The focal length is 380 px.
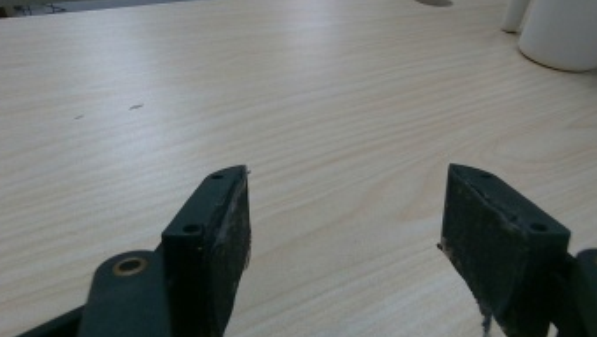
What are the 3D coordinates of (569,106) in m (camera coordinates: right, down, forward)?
(0.202, -0.047, 0.272)

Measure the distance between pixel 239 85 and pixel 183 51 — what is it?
76 mm

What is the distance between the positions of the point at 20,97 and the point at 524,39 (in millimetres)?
399

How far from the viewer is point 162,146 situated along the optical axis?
0.222 m

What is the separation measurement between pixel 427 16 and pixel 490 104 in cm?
18.8

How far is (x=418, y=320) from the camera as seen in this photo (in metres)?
0.142

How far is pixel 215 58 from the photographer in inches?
12.35

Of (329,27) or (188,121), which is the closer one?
(188,121)

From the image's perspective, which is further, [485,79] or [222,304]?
[485,79]

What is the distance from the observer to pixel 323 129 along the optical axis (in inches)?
9.44

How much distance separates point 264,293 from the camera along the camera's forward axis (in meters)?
0.150

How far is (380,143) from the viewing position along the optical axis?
22.9cm

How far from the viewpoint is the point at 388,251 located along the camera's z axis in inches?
6.57

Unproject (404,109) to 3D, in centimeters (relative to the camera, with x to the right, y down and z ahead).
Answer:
(7.4, -4.1, 26.0)

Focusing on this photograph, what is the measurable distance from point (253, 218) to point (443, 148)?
12.4cm

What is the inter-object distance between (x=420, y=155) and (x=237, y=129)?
11.1cm

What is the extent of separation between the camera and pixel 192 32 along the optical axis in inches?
13.90

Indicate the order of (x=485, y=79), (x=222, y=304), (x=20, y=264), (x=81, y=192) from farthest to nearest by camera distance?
(x=485, y=79), (x=81, y=192), (x=20, y=264), (x=222, y=304)

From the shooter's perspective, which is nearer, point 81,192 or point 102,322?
point 102,322

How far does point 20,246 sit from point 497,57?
36.9 cm

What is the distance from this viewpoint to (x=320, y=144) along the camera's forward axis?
0.227 metres

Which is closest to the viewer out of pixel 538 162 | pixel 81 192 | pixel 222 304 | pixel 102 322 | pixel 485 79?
pixel 102 322

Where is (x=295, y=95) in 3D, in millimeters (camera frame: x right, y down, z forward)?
(-1, -52, 271)
